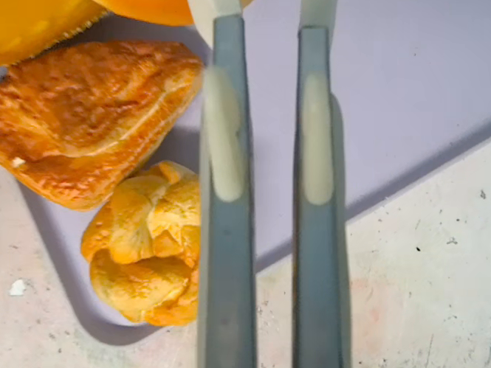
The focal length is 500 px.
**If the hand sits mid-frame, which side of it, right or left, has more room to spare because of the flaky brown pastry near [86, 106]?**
Right

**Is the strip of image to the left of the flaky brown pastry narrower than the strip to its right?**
Yes

